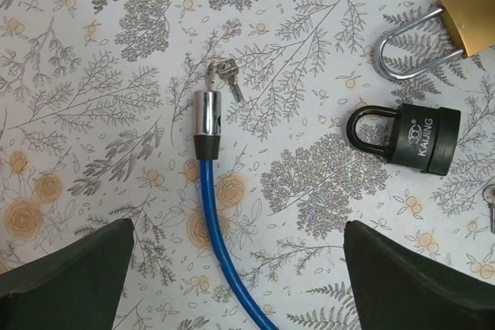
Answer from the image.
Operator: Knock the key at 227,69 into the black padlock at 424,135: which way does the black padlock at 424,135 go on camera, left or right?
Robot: Right
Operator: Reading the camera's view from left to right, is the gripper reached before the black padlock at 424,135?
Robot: Yes
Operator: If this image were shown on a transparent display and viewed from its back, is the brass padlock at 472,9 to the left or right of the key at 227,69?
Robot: Left
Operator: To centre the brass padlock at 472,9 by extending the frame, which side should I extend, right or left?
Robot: Right
